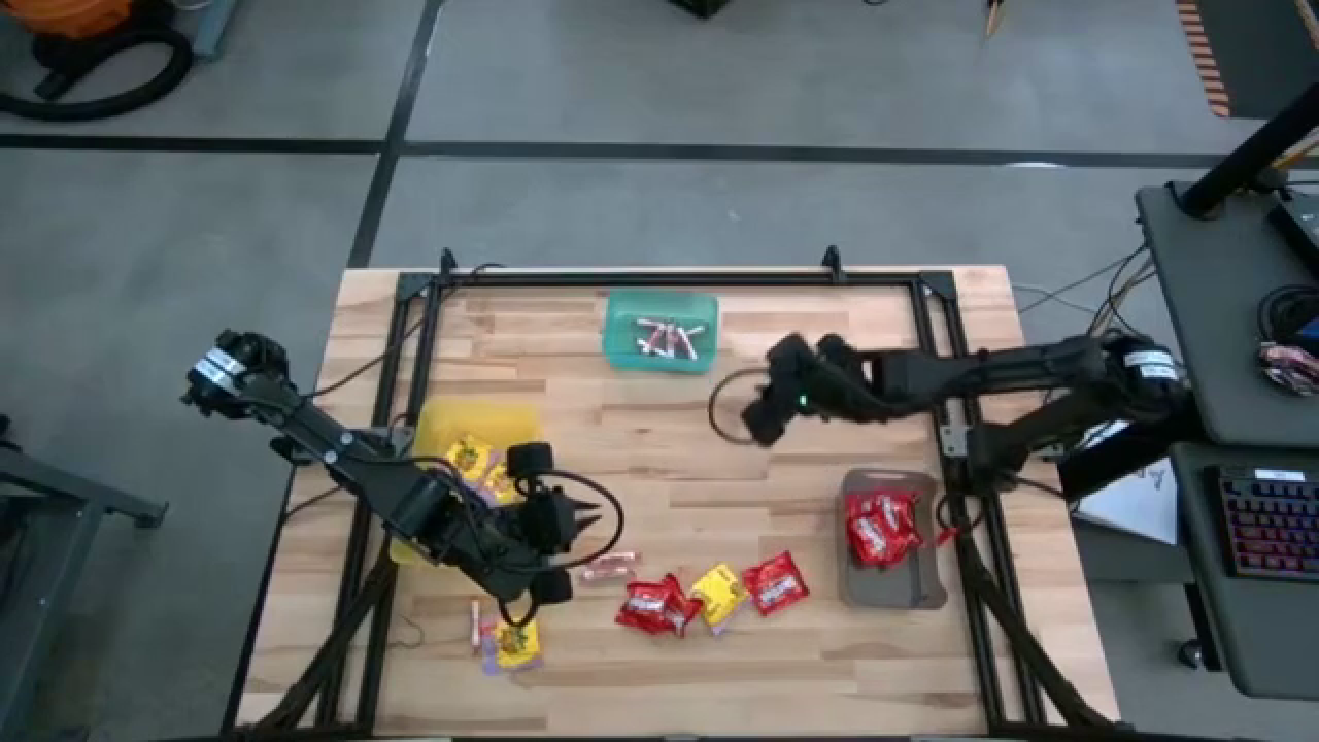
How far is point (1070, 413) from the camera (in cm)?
77.2
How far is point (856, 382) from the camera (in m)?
0.762
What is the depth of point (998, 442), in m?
0.881
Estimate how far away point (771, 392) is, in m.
0.897
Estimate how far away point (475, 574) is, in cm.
64.3
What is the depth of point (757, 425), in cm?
85.2
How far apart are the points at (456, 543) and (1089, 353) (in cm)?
66.7
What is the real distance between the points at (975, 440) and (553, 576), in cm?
59.8
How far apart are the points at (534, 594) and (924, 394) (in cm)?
50.1
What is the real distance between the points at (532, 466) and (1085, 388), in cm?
60.3
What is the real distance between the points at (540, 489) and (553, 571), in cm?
10.8
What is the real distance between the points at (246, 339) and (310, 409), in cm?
13.0
